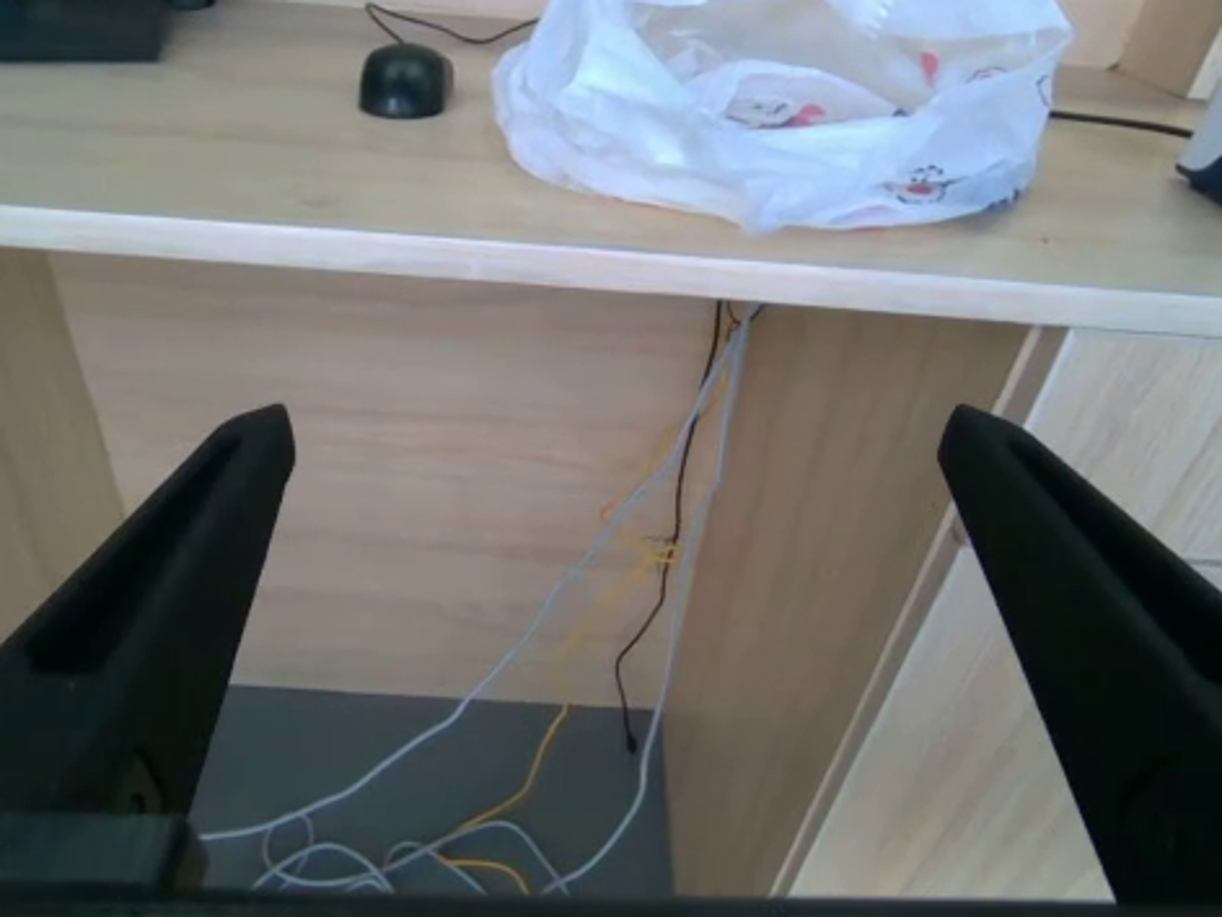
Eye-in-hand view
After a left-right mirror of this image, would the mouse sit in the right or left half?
right
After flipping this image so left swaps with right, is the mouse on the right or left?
right
